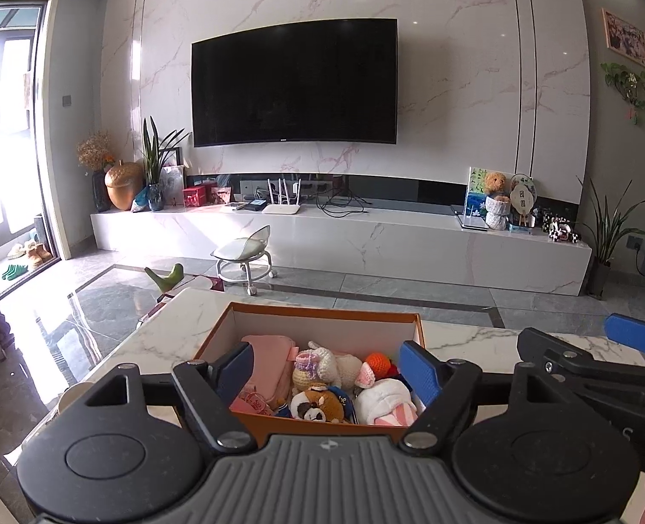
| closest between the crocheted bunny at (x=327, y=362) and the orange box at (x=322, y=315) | the crocheted bunny |
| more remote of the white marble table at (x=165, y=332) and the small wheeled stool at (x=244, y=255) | the small wheeled stool |
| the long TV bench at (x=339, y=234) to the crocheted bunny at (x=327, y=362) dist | 125.3 cm |
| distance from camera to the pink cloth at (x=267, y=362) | 44.8 cm |
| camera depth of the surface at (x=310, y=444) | 5.9 cm |
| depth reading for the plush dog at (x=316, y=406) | 35.8 cm |
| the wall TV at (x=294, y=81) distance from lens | 147.8 cm |
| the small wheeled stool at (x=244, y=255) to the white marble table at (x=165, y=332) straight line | 89.5 cm |
